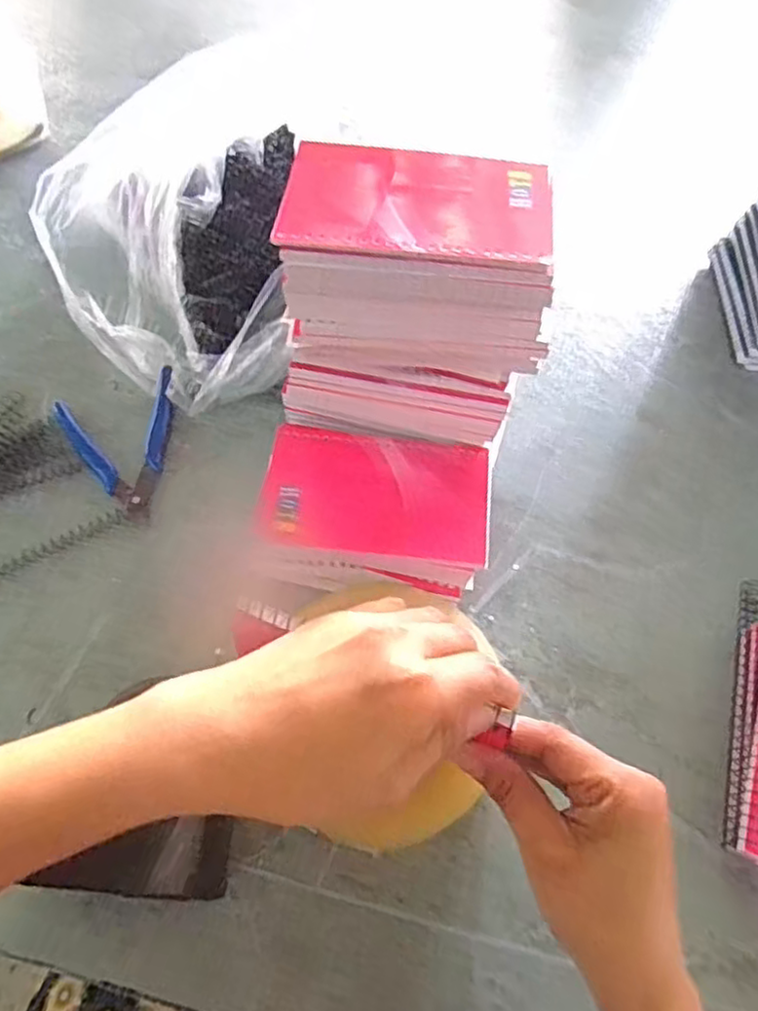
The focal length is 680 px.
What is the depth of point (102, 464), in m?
0.473
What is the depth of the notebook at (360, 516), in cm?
39.6
